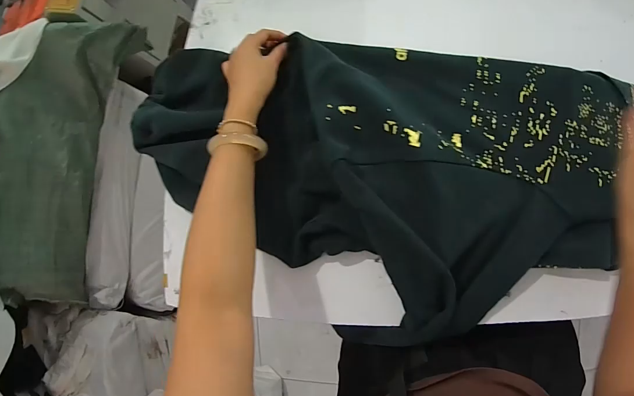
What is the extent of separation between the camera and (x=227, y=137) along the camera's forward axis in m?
0.39

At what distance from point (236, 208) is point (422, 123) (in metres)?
0.22

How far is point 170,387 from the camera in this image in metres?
0.25

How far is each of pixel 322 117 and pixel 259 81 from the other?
0.09 metres

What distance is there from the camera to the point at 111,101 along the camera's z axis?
0.99 metres

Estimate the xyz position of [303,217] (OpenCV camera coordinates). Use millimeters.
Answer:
(-16, 23, 421)

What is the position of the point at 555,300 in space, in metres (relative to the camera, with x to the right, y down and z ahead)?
(0.285, 0.130, 0.352)

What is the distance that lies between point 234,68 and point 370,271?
0.30 meters

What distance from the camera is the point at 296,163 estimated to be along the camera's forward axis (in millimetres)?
424

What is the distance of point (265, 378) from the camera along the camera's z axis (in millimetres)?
1165

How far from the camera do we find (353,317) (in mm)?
420

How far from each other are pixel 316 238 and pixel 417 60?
0.817 feet

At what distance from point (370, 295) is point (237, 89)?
11.55 inches

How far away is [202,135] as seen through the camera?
468 millimetres

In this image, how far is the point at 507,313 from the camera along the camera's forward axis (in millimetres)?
366

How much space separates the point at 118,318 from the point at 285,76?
0.85 metres

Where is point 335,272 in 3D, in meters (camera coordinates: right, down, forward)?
(0.021, 0.091, 0.431)

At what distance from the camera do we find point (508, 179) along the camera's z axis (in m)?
0.35
